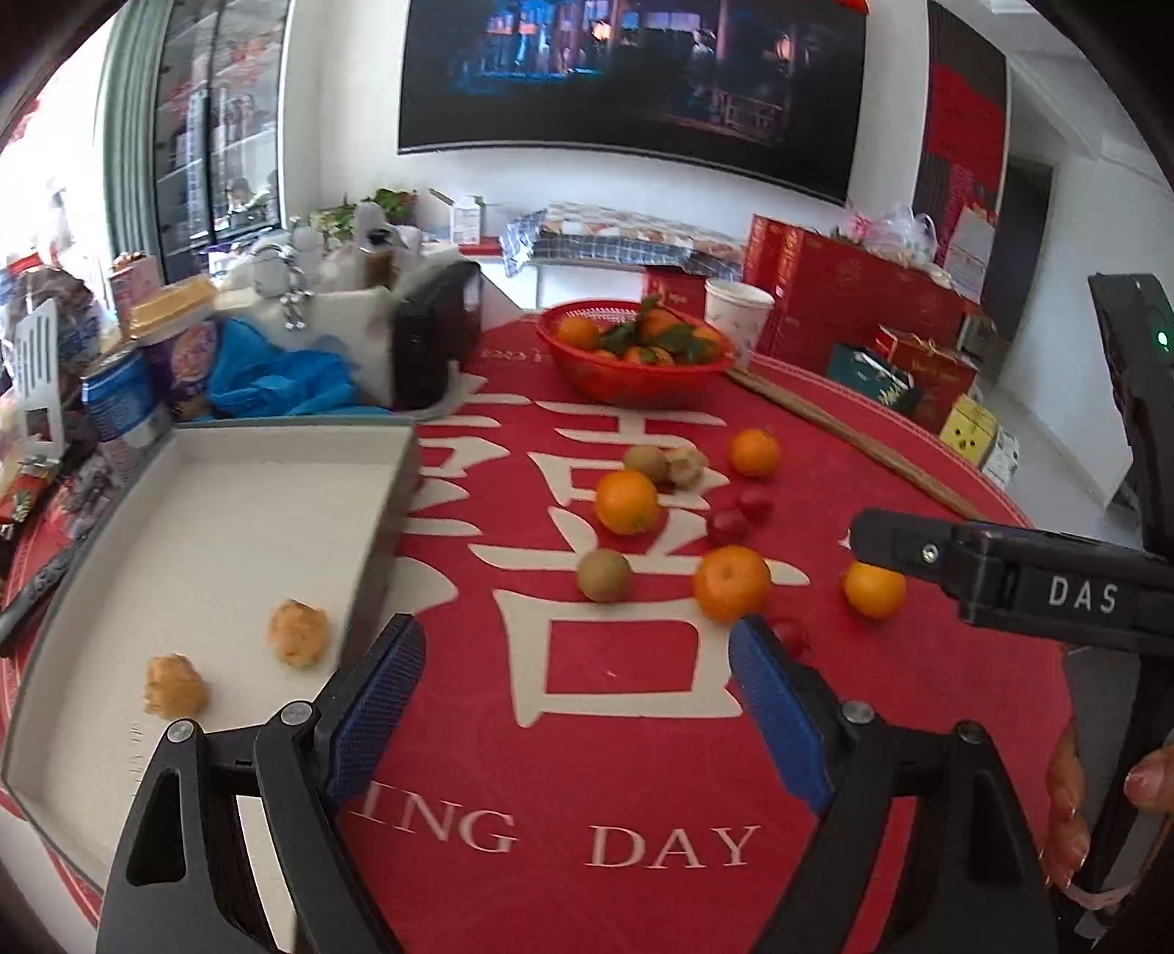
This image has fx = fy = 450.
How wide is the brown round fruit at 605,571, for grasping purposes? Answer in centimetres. 2.6cm.
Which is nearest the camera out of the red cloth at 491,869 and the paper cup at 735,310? The red cloth.
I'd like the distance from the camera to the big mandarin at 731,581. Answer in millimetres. 193mm.
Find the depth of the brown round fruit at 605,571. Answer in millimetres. 203mm.
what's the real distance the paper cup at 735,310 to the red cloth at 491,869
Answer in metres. 0.460m.
